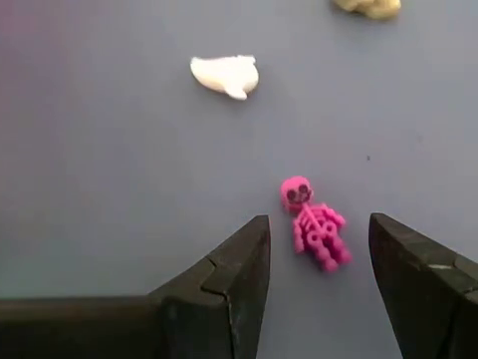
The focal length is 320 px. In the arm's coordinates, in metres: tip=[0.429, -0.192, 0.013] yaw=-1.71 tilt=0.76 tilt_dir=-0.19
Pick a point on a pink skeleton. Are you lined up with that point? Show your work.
Pink skeleton: pixel (319, 223)
Spot straight below the gripper: (315, 236)
Offset right in the picture ≈ 0.001 m
Offset up in the picture ≈ 0.004 m
Picture right, in the arm's axes = (cos(yaw), sin(yaw)) = (cos(-1.71), sin(-1.71)) = (-0.139, -0.990)
Picture up, in the arm's axes = (-sin(yaw), cos(yaw)) = (0.990, -0.139)
Move = offset right × picture right + offset up × picture up = 0.001 × (-0.139, -0.990) + 0.004 × (0.990, -0.139) = (0.004, -0.002) m
Goal = tip + move = (0.429, -0.192) + (0.004, -0.002) = (0.433, -0.194) m
Distance to move = √(0.004² + (-0.002)²) = 0.004 m
Lined up (within 0.02 m)? 0.004 < 0.02, so yes
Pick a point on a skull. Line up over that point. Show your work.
Skull: pixel (296, 192)
Spot straight below the gripper: (315, 236)
Offset right in the picture ≈ -0.007 m
Offset up in the picture ≈ 0.015 m
Picture right, in the arm's axes = (cos(yaw), sin(yaw)) = (cos(-1.71), sin(-1.71)) = (-0.139, -0.990)
Picture up, in the arm's axes = (-sin(yaw), cos(yaw)) = (0.990, -0.139)
Move = offset right × picture right + offset up × picture up = -0.007 × (-0.139, -0.990) + 0.015 × (0.990, -0.139) = (0.016, 0.005) m
Goal = tip + move = (0.429, -0.192) + (0.016, 0.005) = (0.445, -0.187) m
Distance to move = √(0.016² + 0.005²) = 0.017 m
Lined up before moving (within 0.02 m)? 0.017 < 0.02, so yes
